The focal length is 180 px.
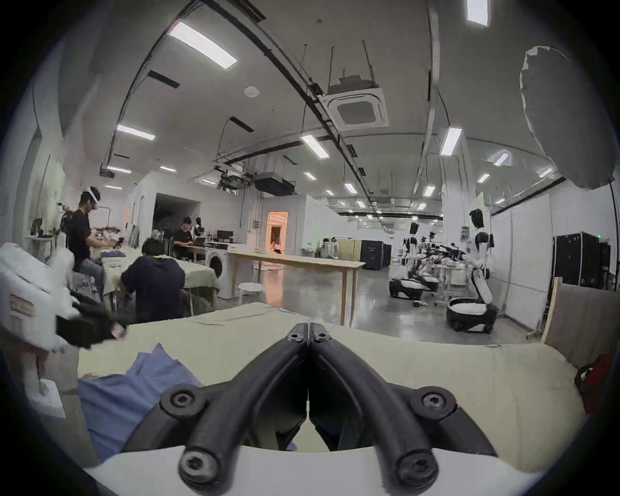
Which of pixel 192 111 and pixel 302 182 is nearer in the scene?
pixel 192 111

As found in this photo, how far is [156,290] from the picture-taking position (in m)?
0.959

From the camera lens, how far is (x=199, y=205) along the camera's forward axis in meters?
6.190

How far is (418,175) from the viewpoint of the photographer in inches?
253.53

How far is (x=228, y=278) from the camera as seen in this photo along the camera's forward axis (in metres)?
2.462

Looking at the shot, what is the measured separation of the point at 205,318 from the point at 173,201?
7.097 metres

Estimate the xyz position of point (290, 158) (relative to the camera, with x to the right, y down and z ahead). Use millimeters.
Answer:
(-976, -4390, 8205)

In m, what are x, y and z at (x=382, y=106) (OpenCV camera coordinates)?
(1.182, -2.322, 2.249)

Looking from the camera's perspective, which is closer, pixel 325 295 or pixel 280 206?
pixel 325 295

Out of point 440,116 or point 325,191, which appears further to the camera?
point 325,191

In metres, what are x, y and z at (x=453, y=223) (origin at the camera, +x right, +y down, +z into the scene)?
(4.328, -0.733, 4.415)

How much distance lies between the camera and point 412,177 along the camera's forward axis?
7.542m

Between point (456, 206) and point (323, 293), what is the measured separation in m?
4.801

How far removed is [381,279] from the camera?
569.4cm

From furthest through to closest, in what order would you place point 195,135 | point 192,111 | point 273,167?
point 273,167
point 195,135
point 192,111

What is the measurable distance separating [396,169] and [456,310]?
786.4cm

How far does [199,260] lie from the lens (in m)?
3.462

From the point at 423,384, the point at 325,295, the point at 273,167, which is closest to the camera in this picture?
the point at 423,384

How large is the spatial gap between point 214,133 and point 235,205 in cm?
332.7

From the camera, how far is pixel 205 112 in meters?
4.442

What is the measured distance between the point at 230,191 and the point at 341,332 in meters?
8.141

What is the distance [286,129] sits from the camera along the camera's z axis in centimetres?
571.8

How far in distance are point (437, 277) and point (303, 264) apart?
4060 millimetres
